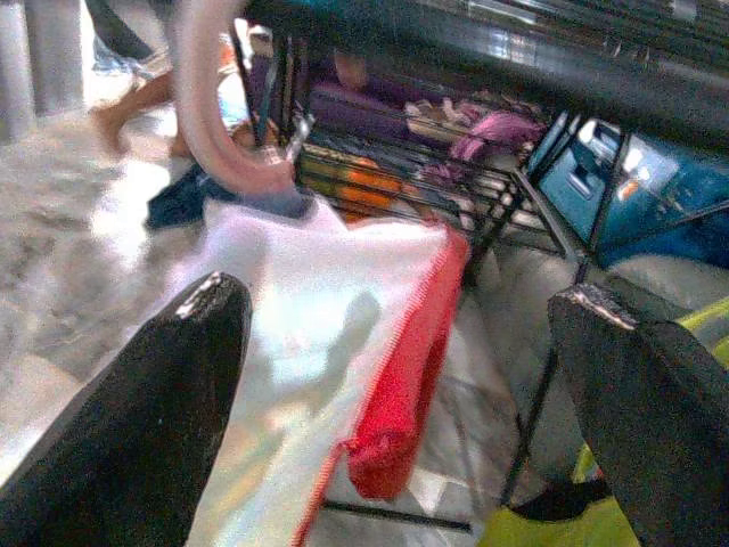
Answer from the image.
the spot at (171, 514) range from camera: 7.0 cm
camera-nearest of the spot at (289, 112) and the spot at (154, 421): the spot at (154, 421)
real distance the spot at (681, 506) to the spot at (154, 421): 7.5 cm
farther one between the spot at (699, 425) and the spot at (607, 202): the spot at (607, 202)
the spot at (395, 531) depth (from camera): 83.0 cm
measured depth of the spot at (681, 506): 6.5 cm
